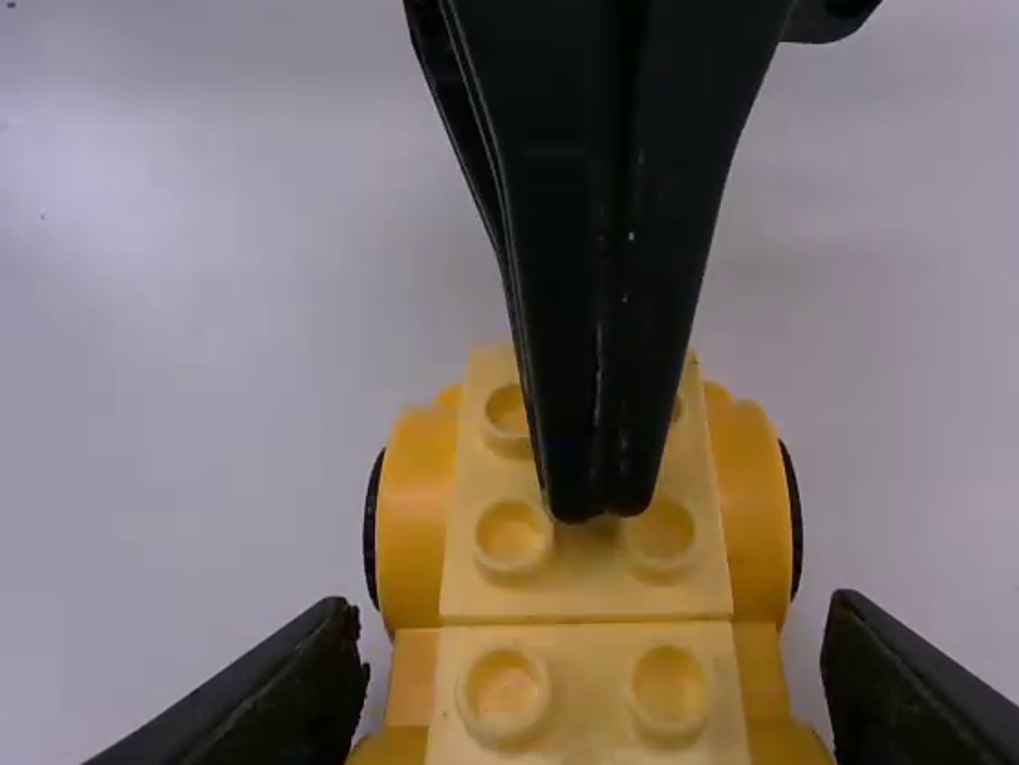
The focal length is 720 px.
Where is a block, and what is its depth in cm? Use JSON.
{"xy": [562, 712], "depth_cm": 6.6}
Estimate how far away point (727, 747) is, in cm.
6.4
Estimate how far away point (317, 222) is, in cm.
18.1
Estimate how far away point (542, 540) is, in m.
0.074
